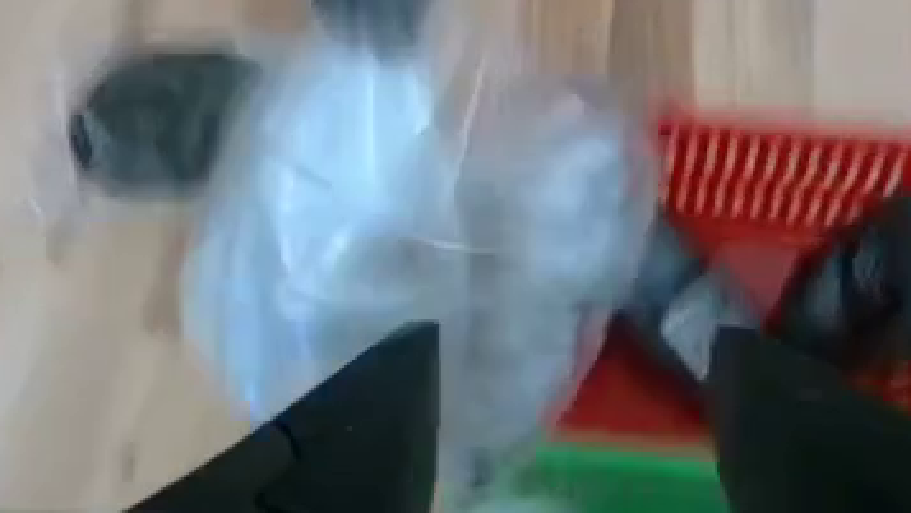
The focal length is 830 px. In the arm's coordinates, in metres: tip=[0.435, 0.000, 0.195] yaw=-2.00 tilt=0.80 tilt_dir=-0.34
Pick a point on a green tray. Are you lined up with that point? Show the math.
Green tray: pixel (644, 498)
Where the gripper would land if lowered vertically: (577, 490)
Error right in the picture ~ 0.021 m
Error up in the picture ~ -0.001 m
Picture right, in the arm's axes = (cos(yaw), sin(yaw)) = (cos(-2.00), sin(-2.00)) = (-0.416, -0.909)
Picture up, in the arm's axes = (-sin(yaw), cos(yaw)) = (0.909, -0.416)
Move = error right * picture right + error up * picture up = 0.021 * (-0.416, -0.909) + (-0.001) * (0.909, -0.416) = (-0.010, -0.019) m
Target = tip + move = (0.435, 0.000) + (-0.010, -0.019) = (0.425, -0.019) m
Length of the move = sqrt((-0.010)**2 + (-0.019)**2) = 0.021 m
Lined up (within 0.02 m)? 0.021 >= 0.02, so no
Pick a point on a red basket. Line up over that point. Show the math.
Red basket: pixel (764, 182)
Where the gripper would land if lowered vertically: (577, 490)
Error right in the picture ~ 0.072 m
Error up in the picture ~ 0.108 m
Picture right, in the arm's axes = (cos(yaw), sin(yaw)) = (cos(-2.00), sin(-2.00)) = (-0.416, -0.909)
Picture up, in the arm's axes = (-sin(yaw), cos(yaw)) = (0.909, -0.416)
Move = error right * picture right + error up * picture up = 0.072 * (-0.416, -0.909) + 0.108 * (0.909, -0.416) = (0.068, -0.110) m
Target = tip + move = (0.435, 0.000) + (0.068, -0.110) = (0.503, -0.110) m
Length of the move = sqrt(0.068**2 + (-0.110)**2) = 0.129 m
Already lined up (within 0.02 m)? 0.129 >= 0.02, so no
